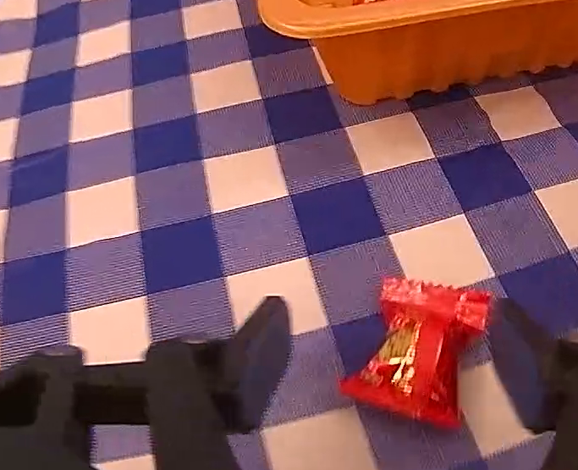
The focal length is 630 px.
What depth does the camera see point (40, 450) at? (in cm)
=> 7.0 cm
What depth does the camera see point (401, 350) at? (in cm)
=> 17.4 cm
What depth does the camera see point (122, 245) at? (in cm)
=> 22.3 cm
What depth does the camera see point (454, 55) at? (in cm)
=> 22.8 cm
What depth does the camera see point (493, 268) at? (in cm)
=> 20.0 cm
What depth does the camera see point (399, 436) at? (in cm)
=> 17.1 cm
